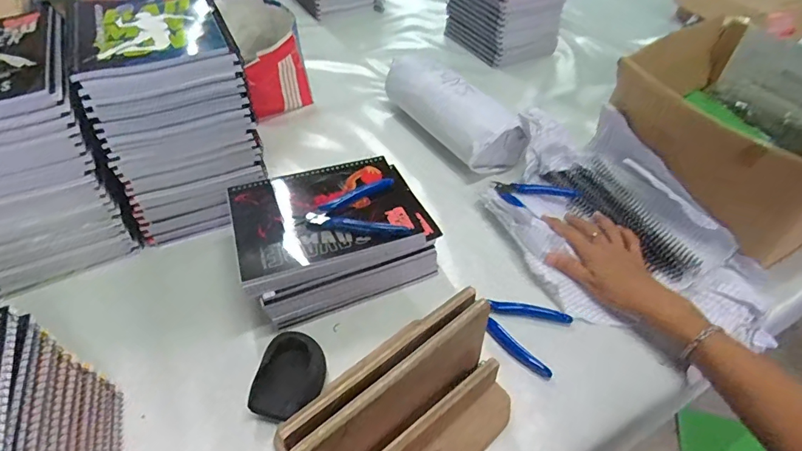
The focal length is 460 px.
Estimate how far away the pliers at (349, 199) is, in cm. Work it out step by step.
Edges: (304, 217), (394, 182)
Real size parallel to the image plane ≈ 11.4 cm
Size in pixels = √((394 - 304)² + (217 - 182)²) = 97 px
Distance from the camera = focal length × real size / size in pixels = 460 × 11.4 / 97 = 54.1 cm
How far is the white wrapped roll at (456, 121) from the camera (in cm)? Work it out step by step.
Edges: (391, 65), (518, 160)
Real size parallel to the image plane ≈ 25.9 cm
Size in pixels = √((518 - 391)² + (160 - 65)²) = 159 px
Distance from the camera = focal length × real size / size in pixels = 460 × 25.9 / 159 = 74.9 cm
